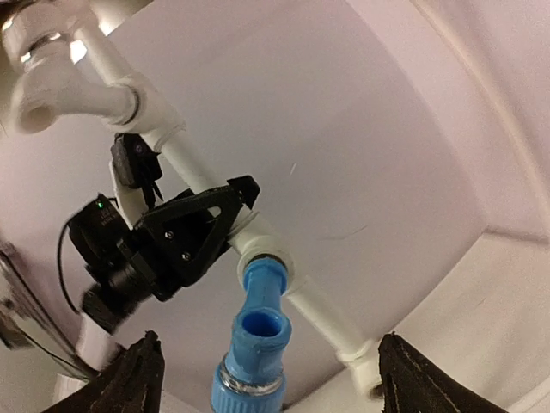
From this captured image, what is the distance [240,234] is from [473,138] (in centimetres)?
62.7

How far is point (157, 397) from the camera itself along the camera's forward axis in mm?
83

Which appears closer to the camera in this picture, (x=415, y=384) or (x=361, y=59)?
(x=415, y=384)

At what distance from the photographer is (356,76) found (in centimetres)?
60.2

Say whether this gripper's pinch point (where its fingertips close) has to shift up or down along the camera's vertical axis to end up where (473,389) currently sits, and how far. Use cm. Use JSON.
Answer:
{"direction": "down", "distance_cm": 25.9}

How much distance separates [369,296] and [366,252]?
109mm

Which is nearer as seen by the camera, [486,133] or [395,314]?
[486,133]

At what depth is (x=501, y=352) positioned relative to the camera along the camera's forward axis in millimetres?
369

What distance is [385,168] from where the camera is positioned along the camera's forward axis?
0.63m

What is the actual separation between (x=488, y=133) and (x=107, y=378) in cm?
71.1

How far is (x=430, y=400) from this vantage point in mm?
60

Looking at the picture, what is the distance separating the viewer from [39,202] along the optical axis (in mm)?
520

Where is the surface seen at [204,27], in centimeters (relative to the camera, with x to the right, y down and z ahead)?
(-13.9, -38.5, 54.9)

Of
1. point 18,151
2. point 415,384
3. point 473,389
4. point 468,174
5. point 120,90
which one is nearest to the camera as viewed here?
point 415,384

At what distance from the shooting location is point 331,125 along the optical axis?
23.74 inches

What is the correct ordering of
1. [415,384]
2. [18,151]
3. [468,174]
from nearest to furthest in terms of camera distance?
[415,384], [18,151], [468,174]

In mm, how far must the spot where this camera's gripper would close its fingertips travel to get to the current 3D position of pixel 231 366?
20

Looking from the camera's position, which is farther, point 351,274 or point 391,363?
point 351,274

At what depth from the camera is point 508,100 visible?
1.331 ft

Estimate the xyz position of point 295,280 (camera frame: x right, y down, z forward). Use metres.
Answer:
(0.019, 0.053, 0.212)

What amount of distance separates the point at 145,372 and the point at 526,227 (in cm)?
81.7

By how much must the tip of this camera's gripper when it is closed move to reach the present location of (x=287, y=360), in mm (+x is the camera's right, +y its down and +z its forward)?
(42, 314, 545)

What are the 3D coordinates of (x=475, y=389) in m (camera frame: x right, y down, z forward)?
(0.351, 0.309, 0.351)

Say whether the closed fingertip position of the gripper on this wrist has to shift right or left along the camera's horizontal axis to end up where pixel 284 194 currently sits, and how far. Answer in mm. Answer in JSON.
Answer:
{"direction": "right", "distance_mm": 30}

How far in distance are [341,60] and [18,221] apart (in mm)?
826

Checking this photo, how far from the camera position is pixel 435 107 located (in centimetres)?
61.3

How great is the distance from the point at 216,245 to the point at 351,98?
523 mm
